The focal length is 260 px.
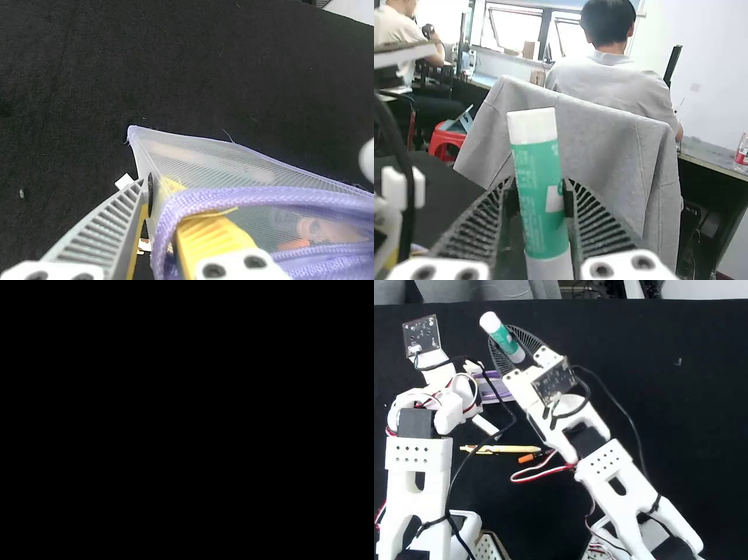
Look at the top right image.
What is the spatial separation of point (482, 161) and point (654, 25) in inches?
67.99

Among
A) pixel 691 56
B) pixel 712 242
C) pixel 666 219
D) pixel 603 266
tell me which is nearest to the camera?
pixel 603 266

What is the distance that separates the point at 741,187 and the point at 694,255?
0.407 meters

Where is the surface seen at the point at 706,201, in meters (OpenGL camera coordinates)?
(0.714, -0.306, -1.278)

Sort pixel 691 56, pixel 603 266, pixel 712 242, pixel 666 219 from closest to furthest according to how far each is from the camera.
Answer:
pixel 603 266, pixel 666 219, pixel 712 242, pixel 691 56

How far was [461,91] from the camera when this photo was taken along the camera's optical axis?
2064 millimetres

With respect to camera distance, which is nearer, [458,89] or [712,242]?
[712,242]

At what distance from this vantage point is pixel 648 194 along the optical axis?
1.651 feet

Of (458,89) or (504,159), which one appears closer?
(504,159)

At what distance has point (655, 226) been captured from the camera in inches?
19.87

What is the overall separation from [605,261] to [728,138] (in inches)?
72.39

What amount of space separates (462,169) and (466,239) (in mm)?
560

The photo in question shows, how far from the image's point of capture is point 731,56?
5.257 feet

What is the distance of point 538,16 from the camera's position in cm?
246.5

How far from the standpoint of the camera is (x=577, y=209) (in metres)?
0.102

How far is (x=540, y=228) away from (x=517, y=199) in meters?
0.017

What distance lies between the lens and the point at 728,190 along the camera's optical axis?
4.015 feet

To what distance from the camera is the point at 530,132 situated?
114 millimetres

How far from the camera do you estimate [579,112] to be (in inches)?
20.75

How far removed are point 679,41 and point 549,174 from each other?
1.962 meters

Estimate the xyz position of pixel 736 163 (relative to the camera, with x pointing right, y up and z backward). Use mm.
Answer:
(822, -118, -1224)

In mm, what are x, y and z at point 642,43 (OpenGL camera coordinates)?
(609, 679, -1919)
